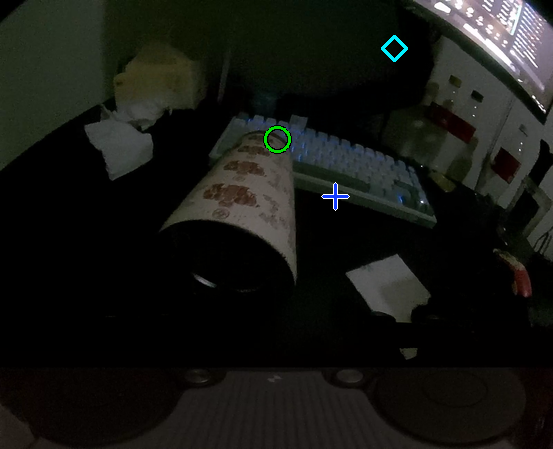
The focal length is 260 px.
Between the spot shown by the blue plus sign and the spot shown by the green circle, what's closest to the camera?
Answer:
spot shown by the green circle
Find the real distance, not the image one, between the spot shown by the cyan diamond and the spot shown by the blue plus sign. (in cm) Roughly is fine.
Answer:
38
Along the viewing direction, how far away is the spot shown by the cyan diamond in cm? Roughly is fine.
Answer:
37
